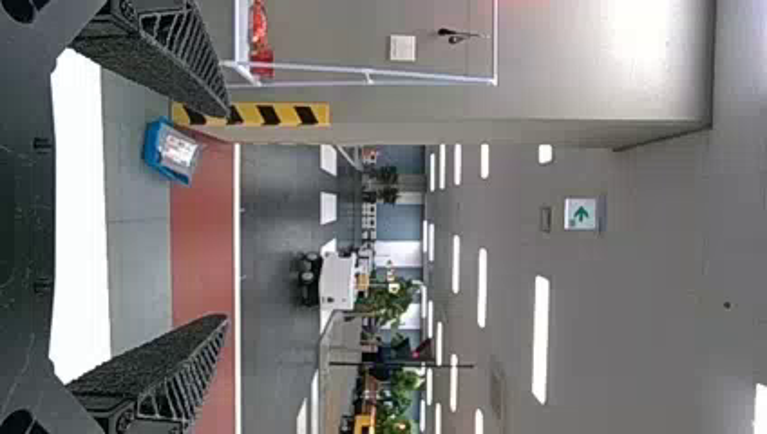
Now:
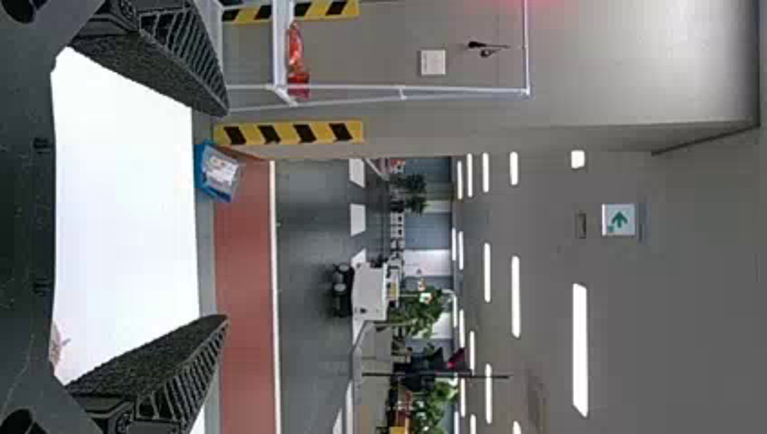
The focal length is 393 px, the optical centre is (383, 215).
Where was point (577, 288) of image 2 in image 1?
[540, 280]
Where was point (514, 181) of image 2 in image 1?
[485, 174]
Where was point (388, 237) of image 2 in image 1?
[359, 228]
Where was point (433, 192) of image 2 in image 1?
[405, 184]
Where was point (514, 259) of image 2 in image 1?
[482, 251]
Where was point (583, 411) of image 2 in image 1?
[541, 399]
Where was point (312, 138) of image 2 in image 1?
[276, 120]
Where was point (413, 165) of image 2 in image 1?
[387, 156]
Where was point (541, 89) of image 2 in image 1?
[507, 80]
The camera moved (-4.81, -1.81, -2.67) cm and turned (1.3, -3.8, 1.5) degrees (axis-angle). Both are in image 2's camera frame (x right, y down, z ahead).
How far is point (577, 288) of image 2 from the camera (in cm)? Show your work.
Match in image 1: (540, 280)
Lens distortion: small
With the camera's turn undone = (540, 280) rotated by (-1.3, 3.8, -1.5) degrees = (574, 287)
Disparity in x = 574 - 577 = -3 px, too small to triangulate
Depth by eye: about 382.7 cm
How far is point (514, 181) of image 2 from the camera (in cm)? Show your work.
Match in image 1: (485, 174)
Lens distortion: small
With the camera's turn undone = (485, 174) rotated by (-1.3, 3.8, -1.5) degrees = (512, 179)
Disparity in x = 512 - 514 = -2 px, too small to triangulate
Depth by eye: about 626.0 cm
